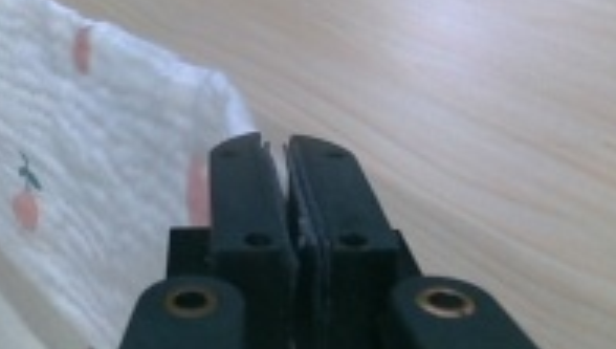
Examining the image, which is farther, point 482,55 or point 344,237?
point 482,55

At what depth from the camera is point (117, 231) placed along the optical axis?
20.2cm

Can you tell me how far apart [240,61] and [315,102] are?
0.061 meters

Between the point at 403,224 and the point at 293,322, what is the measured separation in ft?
0.722

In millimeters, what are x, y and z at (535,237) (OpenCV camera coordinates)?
(90, 25, 288)

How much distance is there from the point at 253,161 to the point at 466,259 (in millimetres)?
202

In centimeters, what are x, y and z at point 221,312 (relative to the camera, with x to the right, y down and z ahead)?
(-0.9, 1.4, 6.7)

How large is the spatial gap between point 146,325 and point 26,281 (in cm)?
25.9

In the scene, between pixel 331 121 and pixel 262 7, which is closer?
pixel 331 121

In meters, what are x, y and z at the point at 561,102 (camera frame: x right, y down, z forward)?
(0.119, -0.035, 0.342)

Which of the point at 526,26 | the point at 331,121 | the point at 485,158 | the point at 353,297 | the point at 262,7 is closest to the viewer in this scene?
the point at 353,297

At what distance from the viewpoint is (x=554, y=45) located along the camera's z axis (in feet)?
1.220

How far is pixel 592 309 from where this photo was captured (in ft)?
0.863

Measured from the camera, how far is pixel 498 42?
1.248 feet

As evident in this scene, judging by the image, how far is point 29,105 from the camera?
231 millimetres

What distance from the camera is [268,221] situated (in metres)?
0.082

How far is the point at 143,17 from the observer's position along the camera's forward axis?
44.4cm

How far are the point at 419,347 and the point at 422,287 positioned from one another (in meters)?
0.010

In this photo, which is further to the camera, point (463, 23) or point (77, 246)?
point (463, 23)

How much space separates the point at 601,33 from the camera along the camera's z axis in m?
0.376

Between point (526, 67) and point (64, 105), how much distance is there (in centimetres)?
24.2

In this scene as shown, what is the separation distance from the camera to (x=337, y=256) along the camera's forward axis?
0.254 feet

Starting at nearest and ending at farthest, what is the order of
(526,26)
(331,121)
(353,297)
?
(353,297), (331,121), (526,26)
